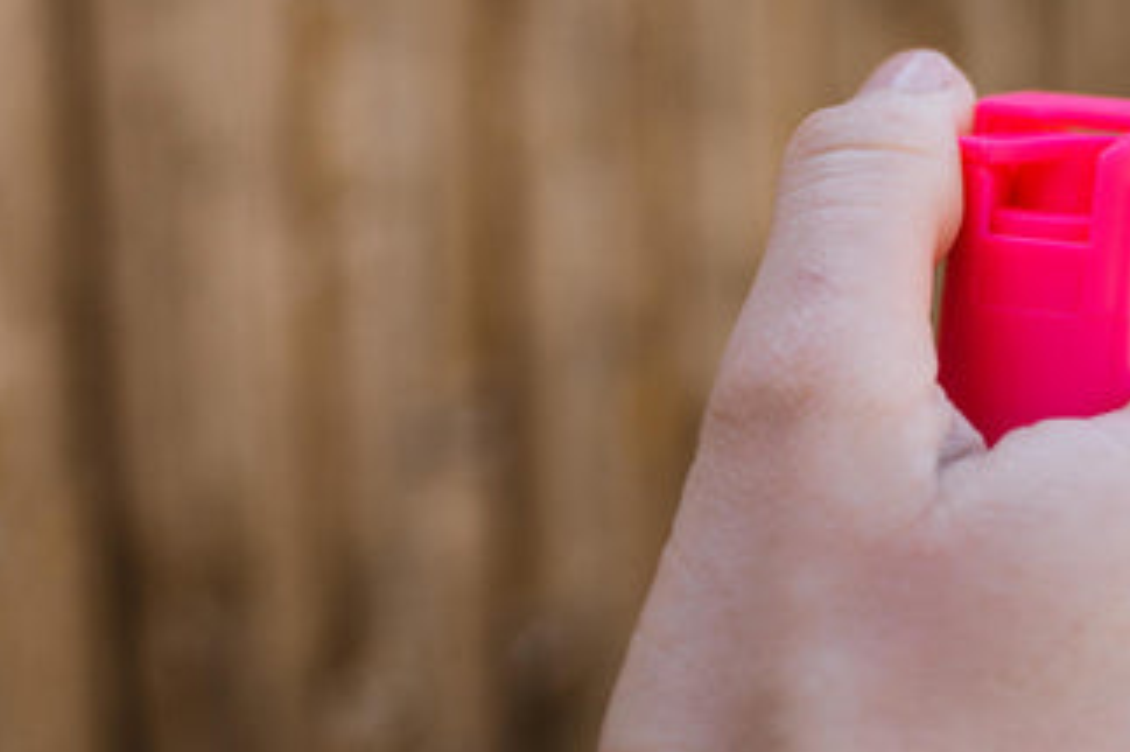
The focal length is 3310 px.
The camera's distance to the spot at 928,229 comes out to 42.2 cm.
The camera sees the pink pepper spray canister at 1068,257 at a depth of 42.7 cm.
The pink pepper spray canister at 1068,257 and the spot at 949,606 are 5.4 cm apart.
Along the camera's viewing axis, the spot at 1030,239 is 43.1 cm out.
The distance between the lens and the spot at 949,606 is 39.7 cm.
